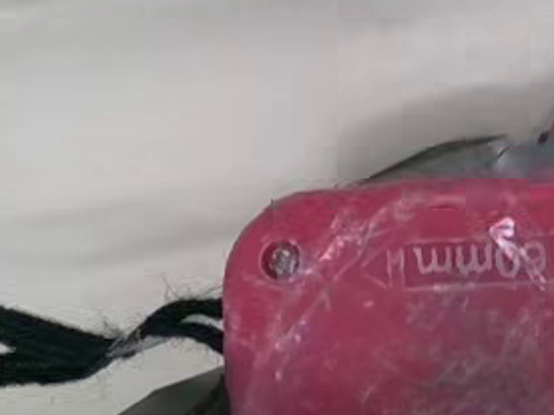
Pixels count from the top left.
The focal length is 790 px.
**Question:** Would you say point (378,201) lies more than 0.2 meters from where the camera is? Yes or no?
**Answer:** No.

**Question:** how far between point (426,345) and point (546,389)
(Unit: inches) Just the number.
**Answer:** 0.6

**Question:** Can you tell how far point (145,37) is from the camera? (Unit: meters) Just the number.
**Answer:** 0.192

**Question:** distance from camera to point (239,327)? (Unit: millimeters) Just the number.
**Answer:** 88

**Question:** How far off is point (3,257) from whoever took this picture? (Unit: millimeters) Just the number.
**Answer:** 197

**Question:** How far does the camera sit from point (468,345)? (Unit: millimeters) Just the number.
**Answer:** 82

